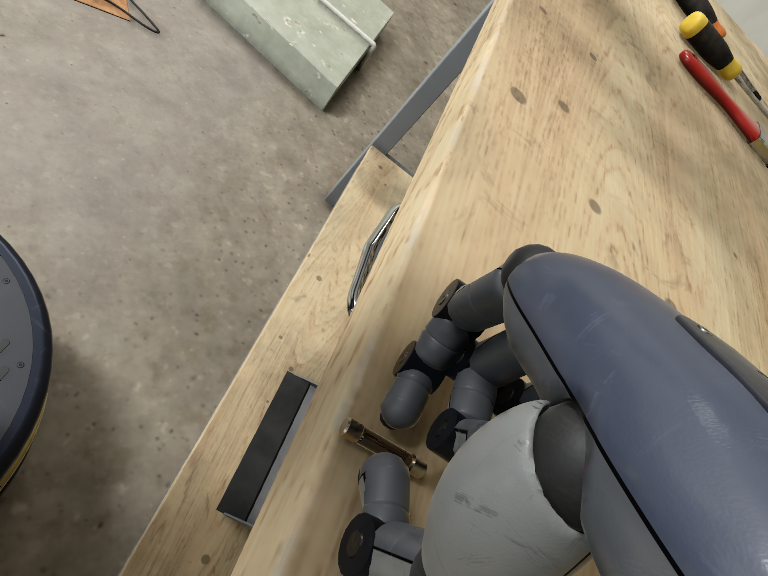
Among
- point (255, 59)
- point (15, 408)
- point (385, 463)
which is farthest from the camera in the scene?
point (255, 59)

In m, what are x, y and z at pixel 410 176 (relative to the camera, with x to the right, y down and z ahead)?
(0.065, -0.274, 1.344)

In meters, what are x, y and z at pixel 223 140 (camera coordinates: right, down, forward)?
(-0.407, -0.374, 1.388)

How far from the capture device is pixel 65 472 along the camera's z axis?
892mm

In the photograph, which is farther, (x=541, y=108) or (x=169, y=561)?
(x=169, y=561)

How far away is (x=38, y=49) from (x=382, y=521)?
1.43 metres

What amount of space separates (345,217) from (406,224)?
2.992ft

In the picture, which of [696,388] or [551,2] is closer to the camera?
[696,388]

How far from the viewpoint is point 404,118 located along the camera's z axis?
1.24 meters

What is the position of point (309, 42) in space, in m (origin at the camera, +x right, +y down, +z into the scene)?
(-0.218, -0.719, 1.602)

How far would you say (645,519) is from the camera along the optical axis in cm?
7.4

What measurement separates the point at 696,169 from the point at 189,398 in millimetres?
921

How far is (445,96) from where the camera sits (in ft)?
6.88

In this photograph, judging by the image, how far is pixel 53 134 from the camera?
1.14 m

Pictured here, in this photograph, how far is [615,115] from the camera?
0.44 metres

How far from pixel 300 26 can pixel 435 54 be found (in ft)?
2.50

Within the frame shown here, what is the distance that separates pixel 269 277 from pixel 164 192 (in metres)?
0.30

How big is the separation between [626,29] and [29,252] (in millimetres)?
1029

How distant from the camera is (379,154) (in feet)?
4.31

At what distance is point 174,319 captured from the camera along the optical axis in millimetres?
1108

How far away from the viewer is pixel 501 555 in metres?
0.10

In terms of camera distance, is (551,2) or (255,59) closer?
(551,2)

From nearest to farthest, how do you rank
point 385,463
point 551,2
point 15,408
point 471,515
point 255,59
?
1. point 471,515
2. point 385,463
3. point 551,2
4. point 15,408
5. point 255,59
